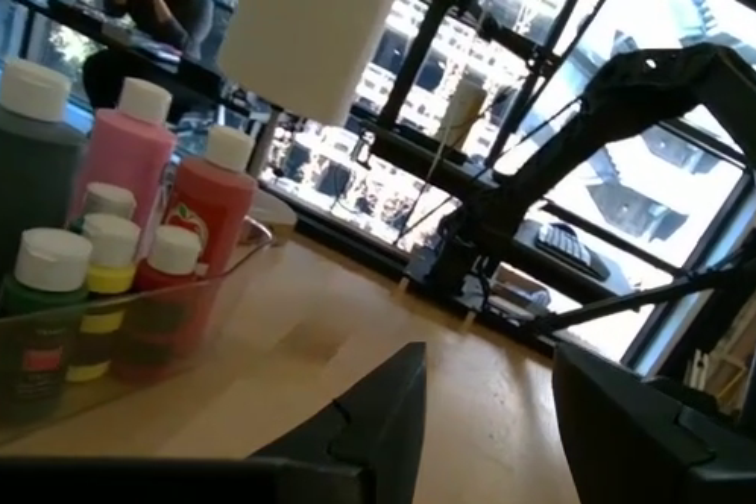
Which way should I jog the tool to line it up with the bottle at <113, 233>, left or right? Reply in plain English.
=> In this image, the bottle at <113, 233> sits on the gripper's left.
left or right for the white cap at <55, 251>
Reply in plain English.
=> With respect to the fingers, the white cap at <55, 251> is located on the left.
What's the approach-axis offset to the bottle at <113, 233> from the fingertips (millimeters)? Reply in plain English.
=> The remaining forward travel before the fingers are even with the bottle at <113, 233> is 165 mm.
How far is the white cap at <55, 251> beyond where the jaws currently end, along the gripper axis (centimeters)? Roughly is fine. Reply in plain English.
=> In the pointing direction, the distance still to close between the jaws and the white cap at <55, 251> is 12 cm.
